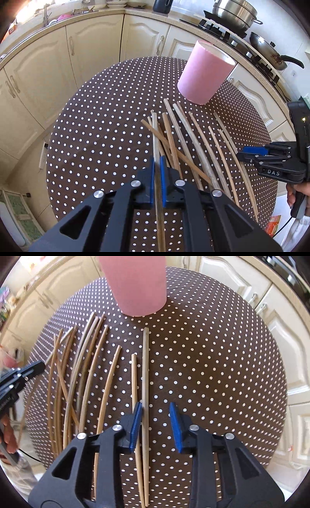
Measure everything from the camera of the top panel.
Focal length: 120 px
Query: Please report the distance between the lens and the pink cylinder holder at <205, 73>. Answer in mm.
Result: 172 mm
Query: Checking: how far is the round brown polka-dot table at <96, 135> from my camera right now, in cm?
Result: 16.5 cm
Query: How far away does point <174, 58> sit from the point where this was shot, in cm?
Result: 31.7 cm
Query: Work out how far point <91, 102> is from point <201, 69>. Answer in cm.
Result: 20.0 cm
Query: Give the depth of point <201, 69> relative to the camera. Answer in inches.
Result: 6.7 in
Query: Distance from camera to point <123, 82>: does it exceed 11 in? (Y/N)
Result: N
